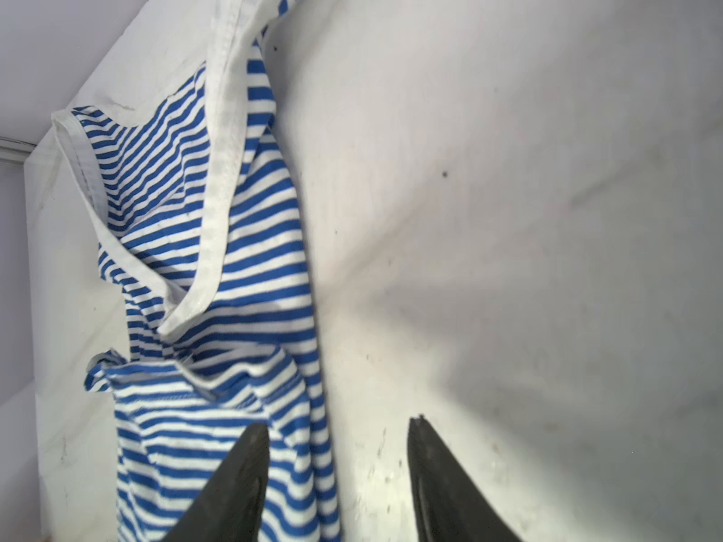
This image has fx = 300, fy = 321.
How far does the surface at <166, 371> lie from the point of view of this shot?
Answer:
15.0 cm
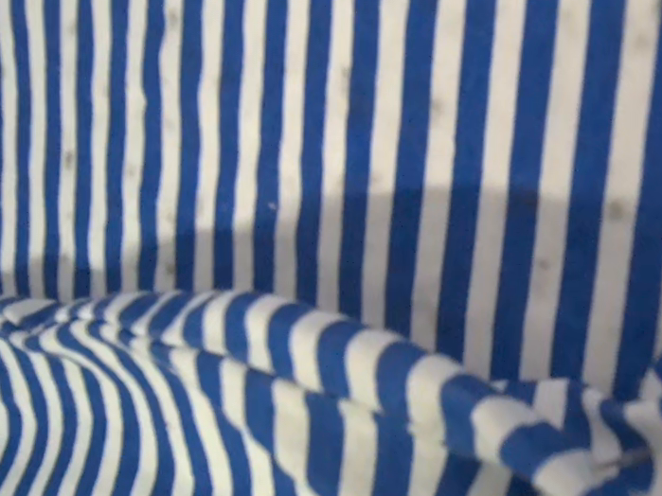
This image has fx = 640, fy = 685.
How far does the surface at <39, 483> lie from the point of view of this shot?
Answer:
16.5 cm
